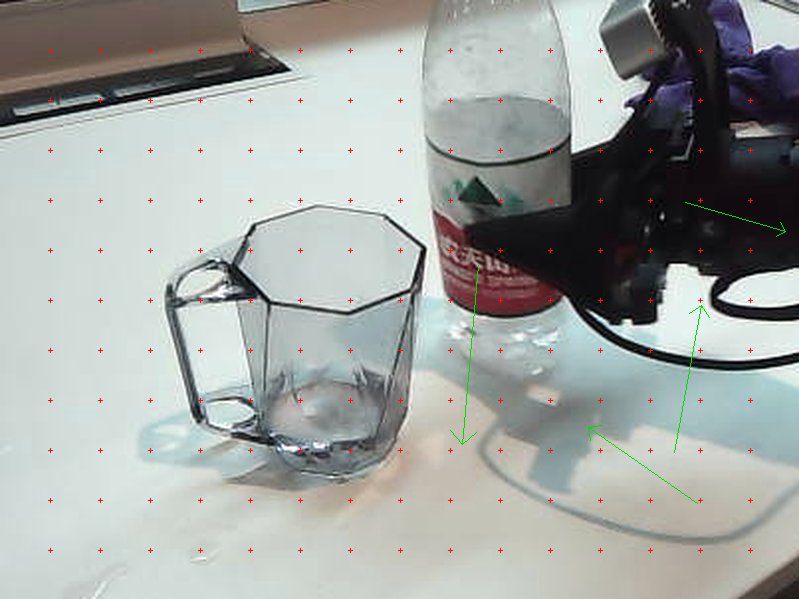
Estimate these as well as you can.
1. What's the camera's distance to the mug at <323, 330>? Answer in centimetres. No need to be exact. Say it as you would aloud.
thirty-five centimetres
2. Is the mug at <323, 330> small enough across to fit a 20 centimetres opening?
yes
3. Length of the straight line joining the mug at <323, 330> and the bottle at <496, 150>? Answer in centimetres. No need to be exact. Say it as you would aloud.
eleven centimetres
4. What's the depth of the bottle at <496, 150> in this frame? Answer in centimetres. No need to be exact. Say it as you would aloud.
thirty-eight centimetres
